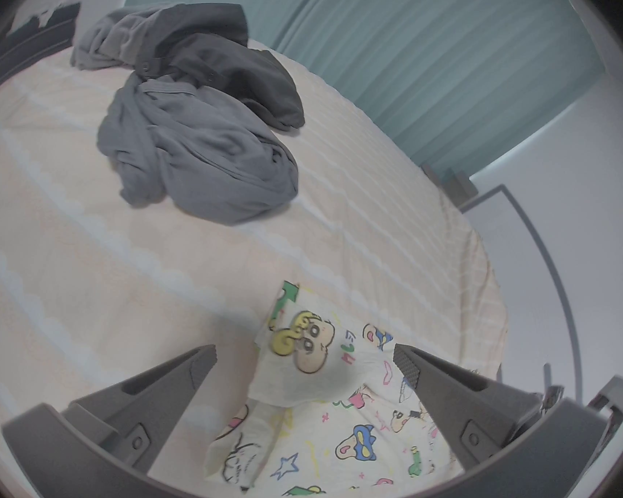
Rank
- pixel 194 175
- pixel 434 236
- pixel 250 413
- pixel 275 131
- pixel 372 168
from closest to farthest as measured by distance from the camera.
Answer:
pixel 250 413
pixel 194 175
pixel 275 131
pixel 372 168
pixel 434 236

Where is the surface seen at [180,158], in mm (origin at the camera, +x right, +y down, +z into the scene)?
(-97, -69, 115)

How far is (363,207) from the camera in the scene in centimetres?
32.3

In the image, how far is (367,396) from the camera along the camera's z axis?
14.6 centimetres

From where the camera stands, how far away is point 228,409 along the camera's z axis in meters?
0.10

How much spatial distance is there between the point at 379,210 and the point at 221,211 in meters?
0.31

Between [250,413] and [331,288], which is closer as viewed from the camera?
[250,413]

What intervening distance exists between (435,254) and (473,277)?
32.9 cm

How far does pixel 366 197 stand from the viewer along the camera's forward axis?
13.85 inches

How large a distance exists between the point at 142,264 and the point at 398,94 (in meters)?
1.56

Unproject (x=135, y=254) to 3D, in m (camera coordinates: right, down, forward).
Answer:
(-0.127, 0.003, 0.104)

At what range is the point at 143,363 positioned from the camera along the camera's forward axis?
0.08 m

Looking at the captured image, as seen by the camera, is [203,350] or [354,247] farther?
[354,247]

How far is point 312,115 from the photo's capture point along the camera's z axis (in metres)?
0.42

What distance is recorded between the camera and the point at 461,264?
23.42 inches

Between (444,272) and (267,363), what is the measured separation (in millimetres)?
540

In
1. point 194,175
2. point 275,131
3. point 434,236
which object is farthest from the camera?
point 434,236

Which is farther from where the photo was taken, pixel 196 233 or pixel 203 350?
pixel 196 233

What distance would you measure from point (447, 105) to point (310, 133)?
4.486ft

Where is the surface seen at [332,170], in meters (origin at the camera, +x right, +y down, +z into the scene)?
(0.038, -0.140, 0.322)

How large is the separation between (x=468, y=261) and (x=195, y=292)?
845 millimetres

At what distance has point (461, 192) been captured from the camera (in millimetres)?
1263

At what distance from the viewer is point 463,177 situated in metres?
1.31
